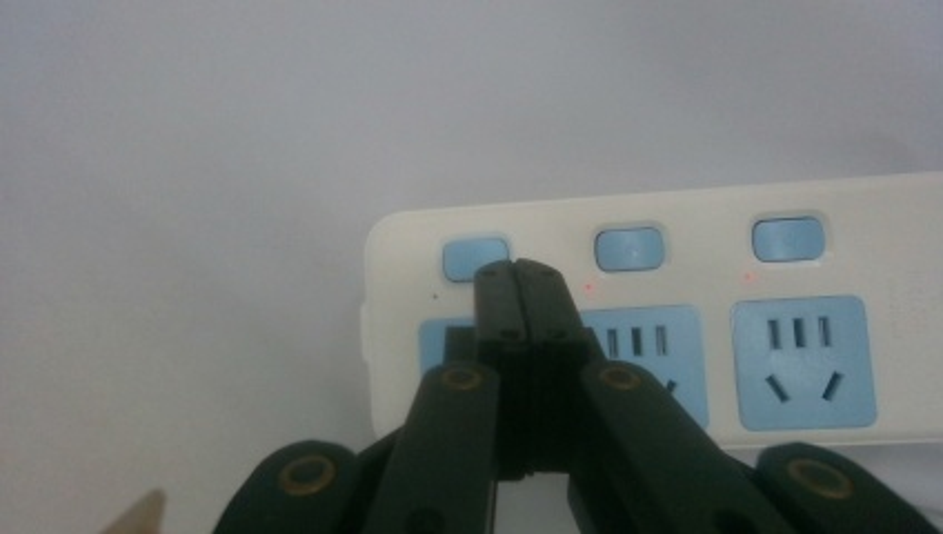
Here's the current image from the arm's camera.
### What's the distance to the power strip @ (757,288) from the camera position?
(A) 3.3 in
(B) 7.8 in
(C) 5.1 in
(C) 5.1 in

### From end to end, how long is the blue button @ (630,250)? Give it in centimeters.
1.8 cm

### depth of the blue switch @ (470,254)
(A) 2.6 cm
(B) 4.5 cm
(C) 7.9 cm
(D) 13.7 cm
(D) 13.7 cm

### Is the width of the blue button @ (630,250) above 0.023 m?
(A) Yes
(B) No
(B) No

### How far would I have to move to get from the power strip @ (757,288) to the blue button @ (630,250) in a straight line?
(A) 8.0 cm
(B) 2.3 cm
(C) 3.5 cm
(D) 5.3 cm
(C) 3.5 cm

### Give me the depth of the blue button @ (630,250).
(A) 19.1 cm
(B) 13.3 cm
(B) 13.3 cm

